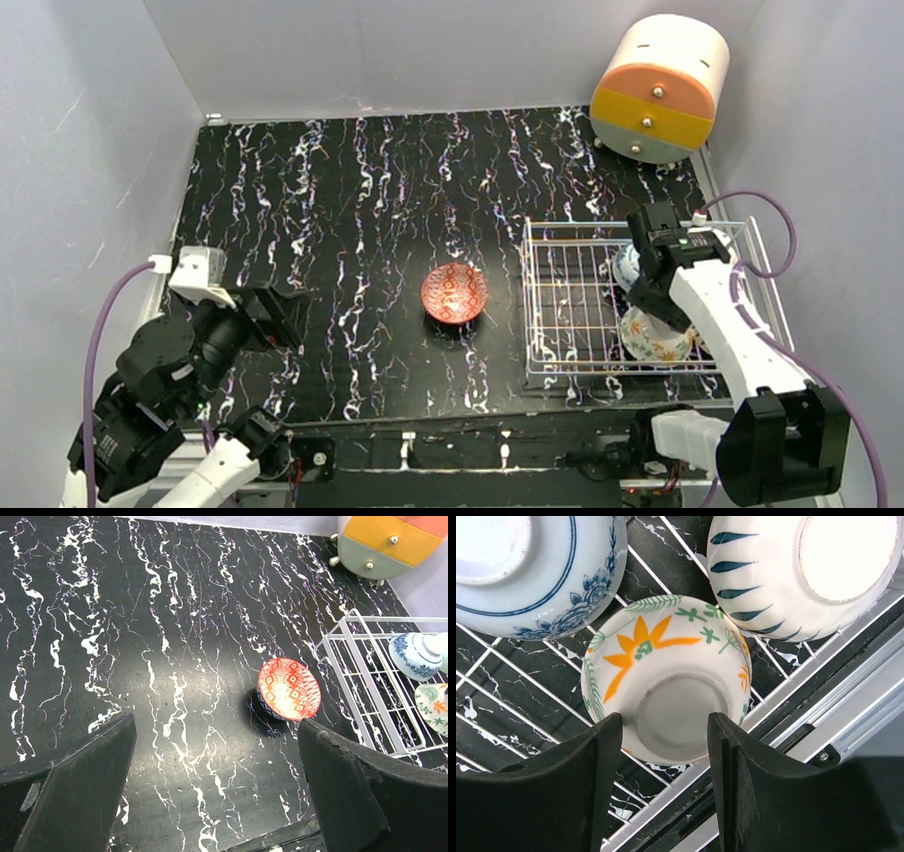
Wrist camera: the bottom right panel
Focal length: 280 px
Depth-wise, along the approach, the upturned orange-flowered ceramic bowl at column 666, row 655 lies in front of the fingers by 1.9 centimeters.
